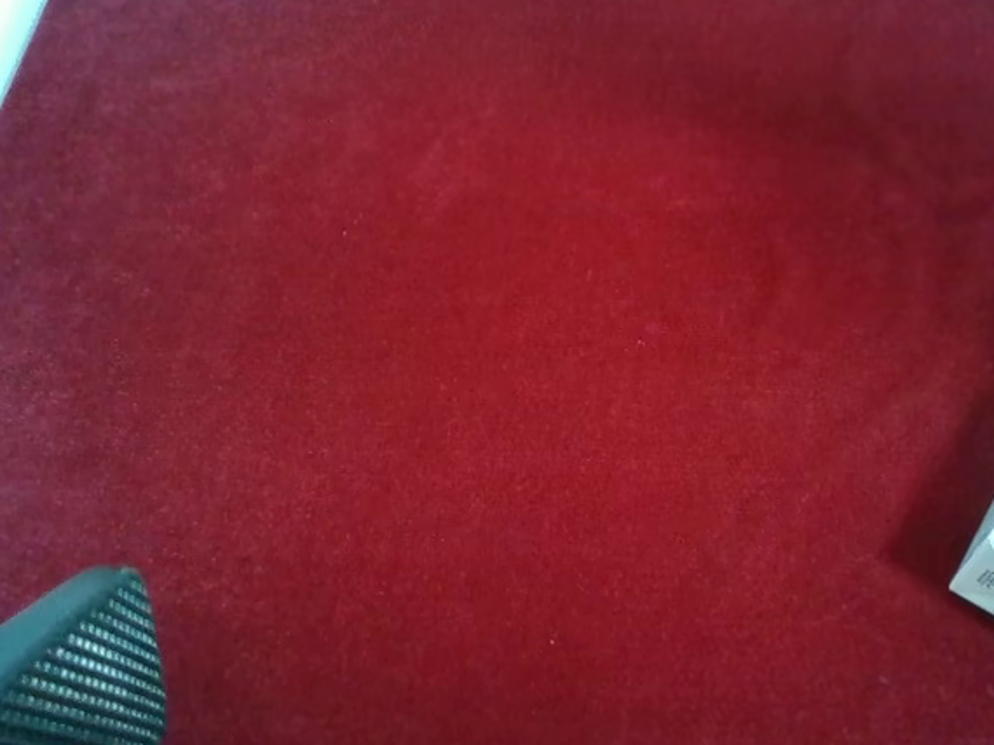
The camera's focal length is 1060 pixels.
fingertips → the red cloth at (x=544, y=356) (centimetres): 32.5
